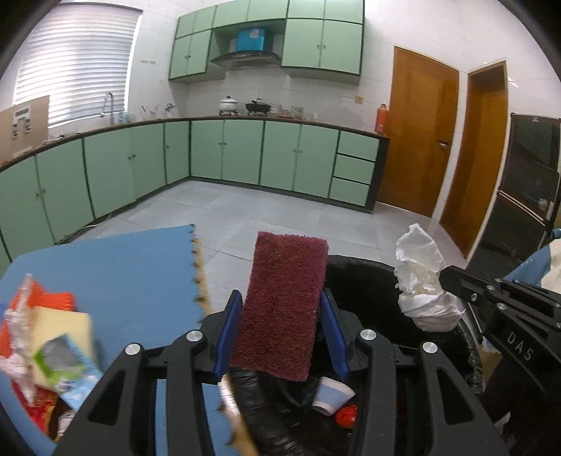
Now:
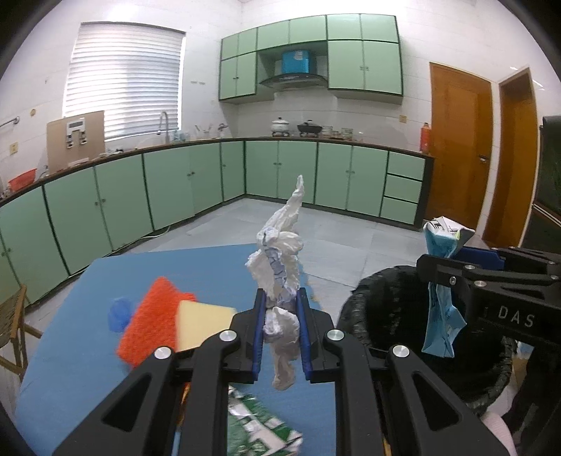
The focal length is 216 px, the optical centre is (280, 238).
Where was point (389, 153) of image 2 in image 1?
[340, 132]
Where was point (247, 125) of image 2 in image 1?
[196, 105]
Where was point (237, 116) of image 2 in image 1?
[187, 96]
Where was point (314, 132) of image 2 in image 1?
[263, 110]
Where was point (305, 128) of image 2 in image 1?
[253, 106]
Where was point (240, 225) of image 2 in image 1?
[181, 209]
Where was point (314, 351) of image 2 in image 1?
on the gripper
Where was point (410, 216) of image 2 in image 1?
[361, 198]
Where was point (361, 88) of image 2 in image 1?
[315, 67]
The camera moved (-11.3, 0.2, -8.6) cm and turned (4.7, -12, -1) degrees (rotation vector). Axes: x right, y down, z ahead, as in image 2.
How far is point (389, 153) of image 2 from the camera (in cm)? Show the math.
In image 1: (340, 132)
Lens distortion: too large to triangulate
Estimated depth: about 171.7 cm
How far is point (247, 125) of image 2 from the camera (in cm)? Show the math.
In image 1: (196, 105)
Lens distortion: too large to triangulate
Estimated depth: about 284.9 cm
